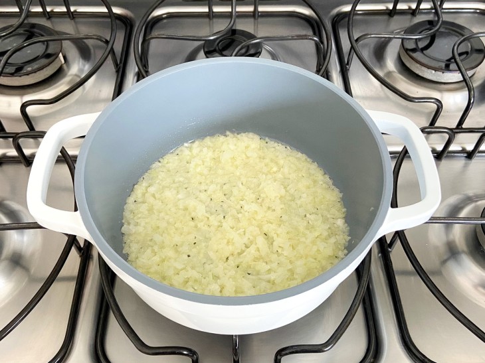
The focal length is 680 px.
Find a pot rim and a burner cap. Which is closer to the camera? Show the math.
Pot rim: at (239, 298), depth ~ 45.9 cm
Burner cap: at (232, 44), depth ~ 72.7 cm
Depths: 45.9 < 72.7
Closer: pot rim
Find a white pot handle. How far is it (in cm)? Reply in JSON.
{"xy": [46, 172], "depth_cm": 51.6}
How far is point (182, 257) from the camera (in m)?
0.58
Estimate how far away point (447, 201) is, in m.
0.64
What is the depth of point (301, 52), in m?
0.75
